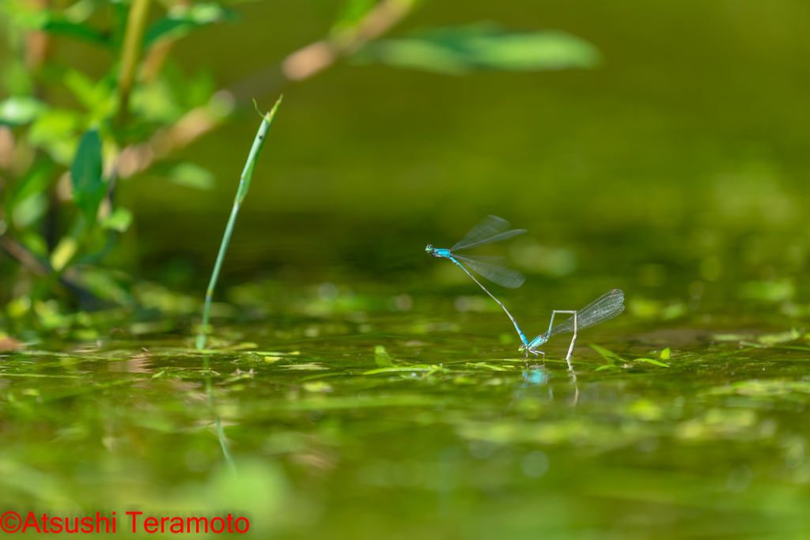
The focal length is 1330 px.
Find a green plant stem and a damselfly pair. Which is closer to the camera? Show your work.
Green plant stem: at (232, 218), depth ≈ 27.7 cm
Damselfly pair: at (516, 278), depth ≈ 33.6 cm
Comparison: 27.7 < 33.6
Closer: green plant stem
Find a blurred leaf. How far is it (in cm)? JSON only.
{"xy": [482, 49], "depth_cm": 35.0}
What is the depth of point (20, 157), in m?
0.372
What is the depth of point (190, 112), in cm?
35.8
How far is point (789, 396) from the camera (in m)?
0.247
